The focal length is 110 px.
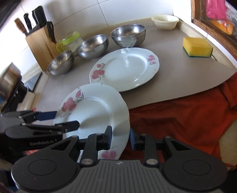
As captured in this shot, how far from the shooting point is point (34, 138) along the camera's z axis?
0.097 metres

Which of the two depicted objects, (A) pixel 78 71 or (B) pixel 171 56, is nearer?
(B) pixel 171 56

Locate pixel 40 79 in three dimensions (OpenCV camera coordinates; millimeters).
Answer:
(-384, -115, 436)

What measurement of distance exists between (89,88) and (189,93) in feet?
0.629

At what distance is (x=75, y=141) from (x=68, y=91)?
25.7 centimetres

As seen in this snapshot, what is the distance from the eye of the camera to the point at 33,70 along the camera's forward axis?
1.732ft

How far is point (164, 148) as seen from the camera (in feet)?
0.263

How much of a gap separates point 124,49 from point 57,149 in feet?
1.039

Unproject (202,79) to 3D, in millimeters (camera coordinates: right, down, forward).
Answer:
(189, -51, 192)

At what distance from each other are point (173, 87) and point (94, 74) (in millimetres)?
195

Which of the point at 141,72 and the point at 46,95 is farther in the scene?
the point at 46,95

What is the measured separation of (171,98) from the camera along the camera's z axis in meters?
0.195

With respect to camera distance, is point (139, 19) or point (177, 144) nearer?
point (177, 144)

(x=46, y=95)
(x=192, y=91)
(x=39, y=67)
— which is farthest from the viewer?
(x=39, y=67)

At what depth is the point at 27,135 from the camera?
3.79 inches

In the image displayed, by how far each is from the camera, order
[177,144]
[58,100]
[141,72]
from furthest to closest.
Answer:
[58,100]
[141,72]
[177,144]

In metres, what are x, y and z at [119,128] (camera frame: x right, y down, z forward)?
(0.000, 0.034, 0.147)

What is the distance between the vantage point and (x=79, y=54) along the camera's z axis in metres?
0.319

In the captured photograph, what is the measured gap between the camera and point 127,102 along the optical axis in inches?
8.58

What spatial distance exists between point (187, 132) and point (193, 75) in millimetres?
135

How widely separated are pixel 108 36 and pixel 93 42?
12.8 cm

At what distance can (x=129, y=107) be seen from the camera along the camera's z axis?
0.212m

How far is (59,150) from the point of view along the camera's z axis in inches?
2.39
